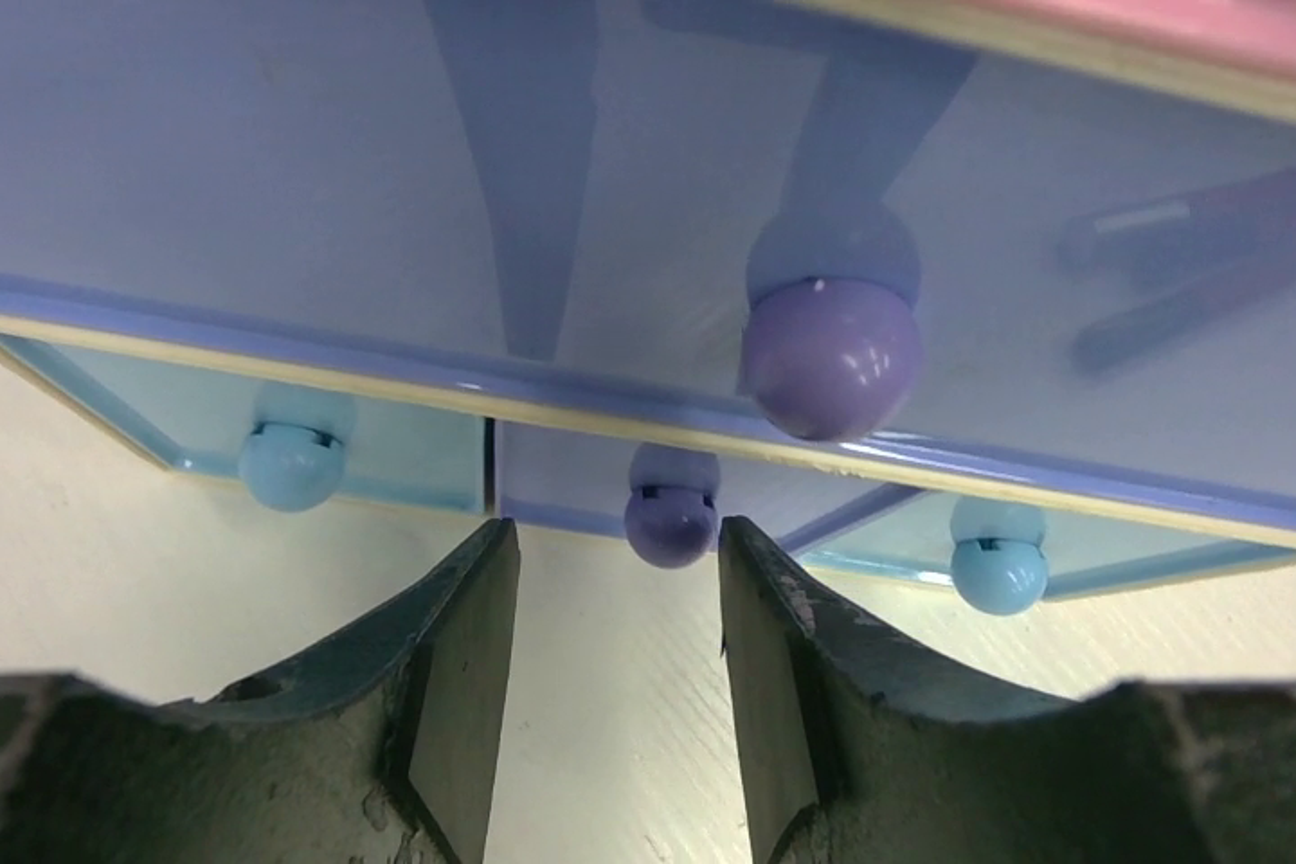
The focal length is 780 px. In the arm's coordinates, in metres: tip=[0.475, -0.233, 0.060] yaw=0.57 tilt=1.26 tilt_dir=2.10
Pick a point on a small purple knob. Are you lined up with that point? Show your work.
Small purple knob: at (830, 337)
Spot straight below the gripper: (596, 578)
Offset right in the picture ≈ 0.015 m
Offset up in the picture ≈ 0.002 m
Picture right, in the arm's axes = (cos(yaw), sin(yaw)) = (cos(0.57), sin(0.57)) = (0.842, 0.540)
Picture up, in the arm's axes = (-sin(yaw), cos(yaw)) = (-0.540, 0.842)
Move = offset right × picture right + offset up × picture up = 0.015 × (0.842, 0.540) + 0.002 × (-0.540, 0.842) = (0.012, 0.010) m
Target = tip + move = (0.475, -0.233) + (0.012, 0.010) = (0.487, -0.223) m
Length of the move = √(0.012² + 0.010²) = 0.016 m
Lined up (within 0.02 m)? 0.016 < 0.02, so yes
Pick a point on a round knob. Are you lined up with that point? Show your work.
Round knob: at (288, 458)
Spot straight below the gripper: (596, 578)
Offset right in the picture ≈ -0.061 m
Offset up in the picture ≈ 0.012 m
Picture right, in the arm's axes = (cos(yaw), sin(yaw)) = (cos(0.57), sin(0.57)) = (0.842, 0.540)
Picture up, in the arm's axes = (-sin(yaw), cos(yaw)) = (-0.540, 0.842)
Move = offset right × picture right + offset up × picture up = -0.061 × (0.842, 0.540) + 0.012 × (-0.540, 0.842) = (-0.058, -0.023) m
Target = tip + move = (0.475, -0.233) + (-0.058, -0.023) = (0.417, -0.256) m
Length of the move = √((-0.058)² + (-0.023)²) = 0.062 m
Lined up (within 0.02 m)? 0.062 ≥ 0.02, so no
